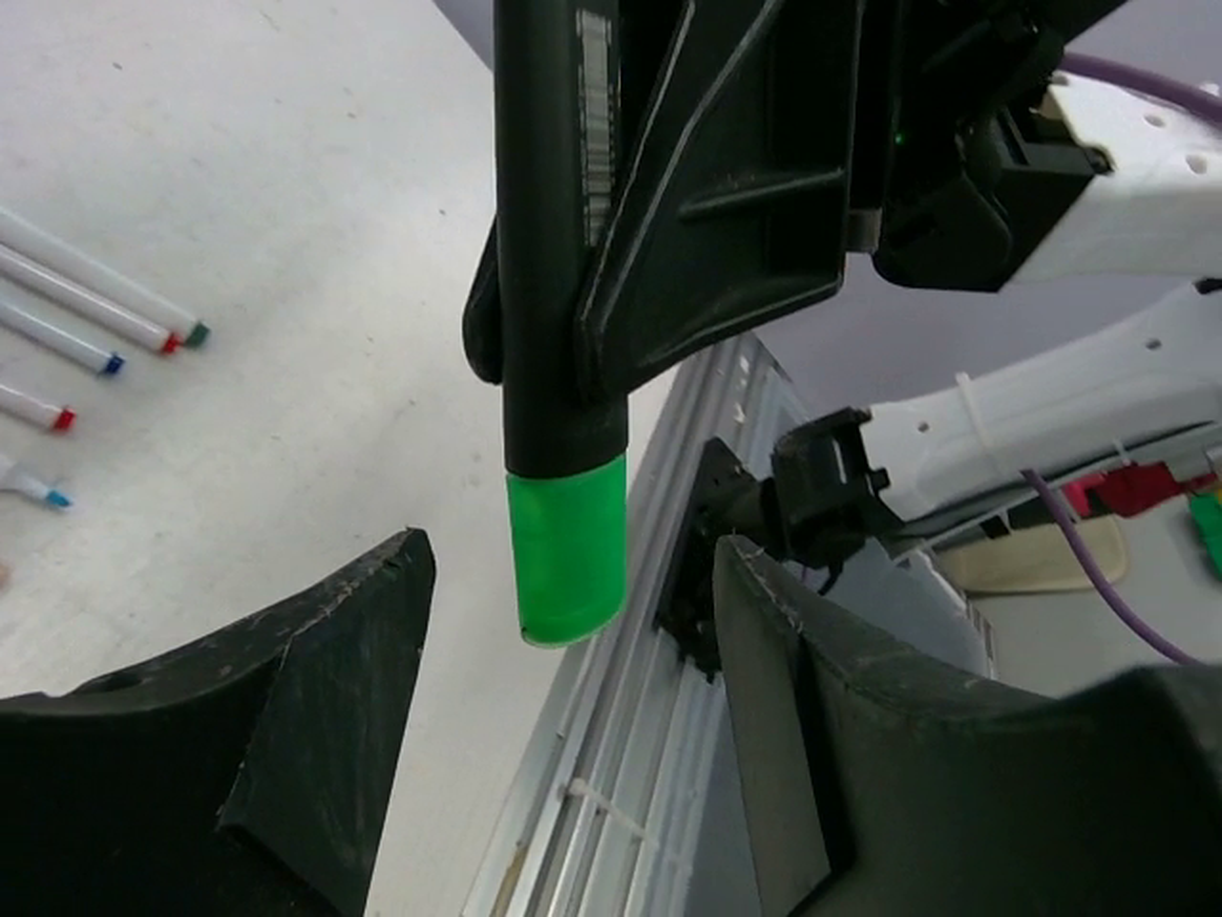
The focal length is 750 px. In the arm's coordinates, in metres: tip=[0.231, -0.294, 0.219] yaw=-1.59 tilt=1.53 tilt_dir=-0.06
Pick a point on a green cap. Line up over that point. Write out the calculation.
Green cap: at (568, 554)
Where the gripper would land: (177, 750)
Gap right in the image ≈ -0.015 m (measured parallel to the ground, though from here the point appears right of the landing spot)
Gap up in the image ≈ -0.012 m (measured parallel to the ground, though from here the point appears above the landing spot)
Image right, in the arm's axes = (cos(yaw), sin(yaw)) = (cos(-1.59), sin(-1.59)) = (-0.019, -1.000)
Image up, in the arm's axes = (-sin(yaw), cos(yaw)) = (1.000, -0.019)
Move = gap right * image right + gap up * image up = -0.015 * (-0.019, -1.000) + (-0.012) * (1.000, -0.019) = (-0.012, 0.015) m
Goal = tip + move = (0.231, -0.294) + (-0.012, 0.015) = (0.219, -0.279) m
Distance to move = sqrt((-0.012)^2 + 0.015^2) = 0.019 m
Lined up already (within 0.02 m)? 0.019 < 0.02, so yes
